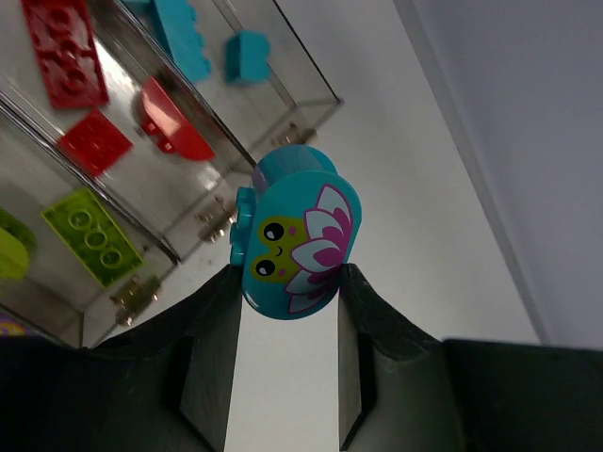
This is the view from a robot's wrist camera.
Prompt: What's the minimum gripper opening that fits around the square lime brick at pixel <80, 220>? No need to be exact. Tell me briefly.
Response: About 0.03m, judging by the image.

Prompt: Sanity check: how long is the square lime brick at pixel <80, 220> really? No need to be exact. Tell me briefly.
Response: About 0.06m, I think.

